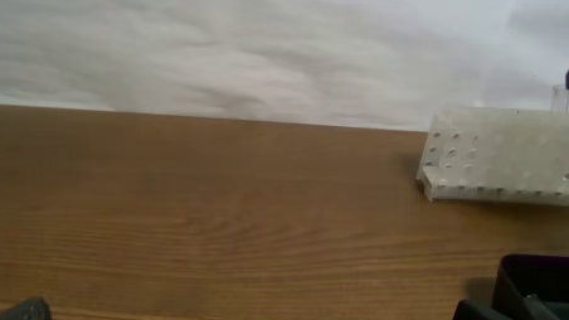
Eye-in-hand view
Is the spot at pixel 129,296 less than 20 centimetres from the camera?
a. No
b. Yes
a
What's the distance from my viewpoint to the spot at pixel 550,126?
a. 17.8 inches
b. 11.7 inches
a
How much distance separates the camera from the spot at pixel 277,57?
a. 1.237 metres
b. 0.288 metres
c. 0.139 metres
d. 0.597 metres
d
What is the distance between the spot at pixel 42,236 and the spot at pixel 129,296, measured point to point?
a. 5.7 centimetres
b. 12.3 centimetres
b
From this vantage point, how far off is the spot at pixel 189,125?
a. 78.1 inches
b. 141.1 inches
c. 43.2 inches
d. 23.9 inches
d
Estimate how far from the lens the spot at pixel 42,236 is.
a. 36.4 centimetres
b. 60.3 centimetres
a
